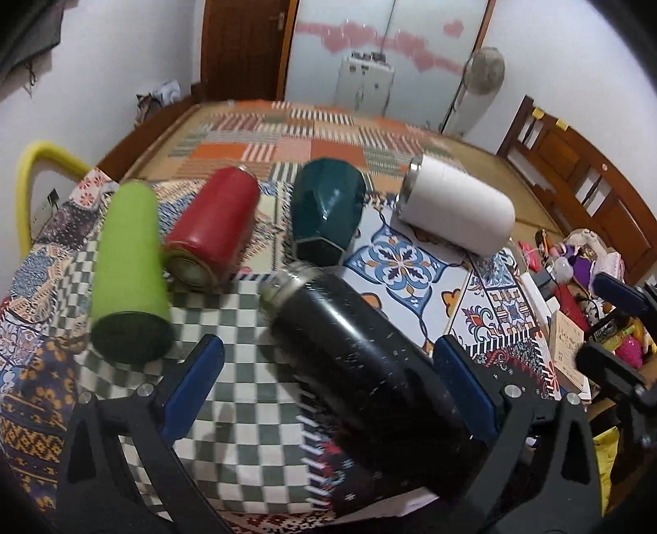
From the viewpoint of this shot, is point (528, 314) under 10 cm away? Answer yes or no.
No
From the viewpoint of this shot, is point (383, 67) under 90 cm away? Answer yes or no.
No
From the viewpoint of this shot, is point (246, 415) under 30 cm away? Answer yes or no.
Yes
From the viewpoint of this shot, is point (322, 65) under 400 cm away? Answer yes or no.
Yes
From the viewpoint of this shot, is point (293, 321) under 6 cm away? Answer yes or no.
No
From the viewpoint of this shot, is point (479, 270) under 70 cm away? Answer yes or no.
Yes
